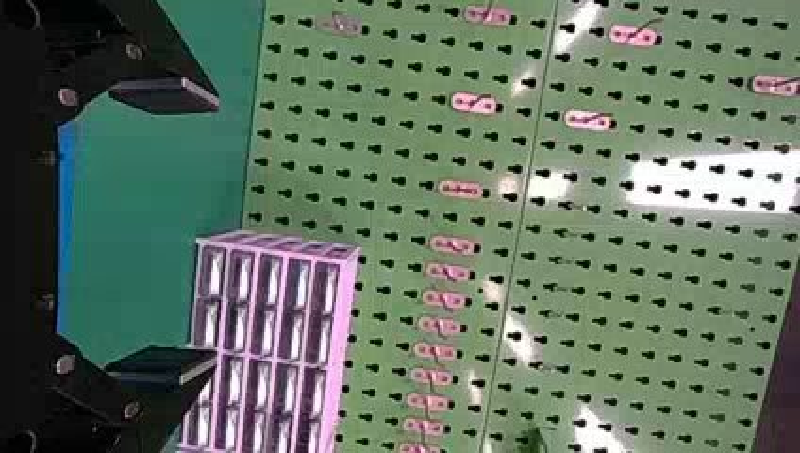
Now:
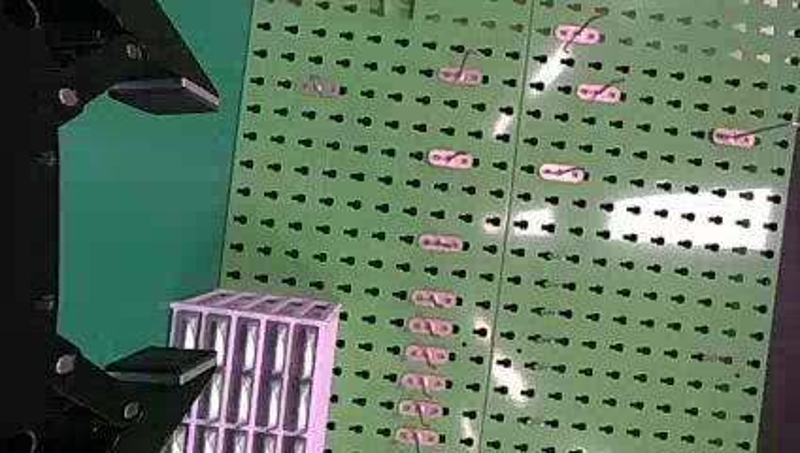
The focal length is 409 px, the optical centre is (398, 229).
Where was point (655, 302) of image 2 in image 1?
[675, 255]
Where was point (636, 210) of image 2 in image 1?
[663, 161]
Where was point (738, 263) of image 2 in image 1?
[764, 218]
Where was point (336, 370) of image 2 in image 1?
[354, 312]
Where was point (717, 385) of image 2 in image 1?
[730, 338]
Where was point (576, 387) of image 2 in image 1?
[589, 336]
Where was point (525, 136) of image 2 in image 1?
[552, 82]
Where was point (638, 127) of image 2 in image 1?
[672, 73]
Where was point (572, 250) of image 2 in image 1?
[594, 200]
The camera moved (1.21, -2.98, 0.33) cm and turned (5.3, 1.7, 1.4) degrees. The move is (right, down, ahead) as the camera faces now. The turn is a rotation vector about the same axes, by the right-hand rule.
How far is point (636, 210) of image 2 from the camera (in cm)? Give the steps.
In image 1: (663, 161)
Lens distortion: small
Without the rotation = (663, 161) rotated by (-5.3, -1.7, -1.4) degrees = (642, 194)
Shift in y = 194 − 210 = -16 px
Pixels from centre = 194 − 229 = -35 px
Depth = (focal length × move down − pixels from centre × move ahead) ÷ shift = (409 × (-2.98) − (-35) × 0.33) ÷ (-16) = (-1218.82 − (-11.55)) ÷ (-16) = -1207.27 ÷ (-16) = 75.5 cm
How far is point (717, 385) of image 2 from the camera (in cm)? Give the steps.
In image 1: (730, 338)
Lens distortion: small
Without the rotation = (730, 338) rotated by (-5.3, -1.7, -1.4) degrees = (722, 368)
Shift in y = 368 − 385 = -17 px
Pixels from centre = 368 − 229 = 139 px
Depth = (focal length × move down − pixels from centre × move ahead) ÷ shift = (409 × (-2.98) − 139 × 0.33) ÷ (-17) = (-1218.82 − 45.87) ÷ (-17) = -1264.69 ÷ (-17) = 74.4 cm
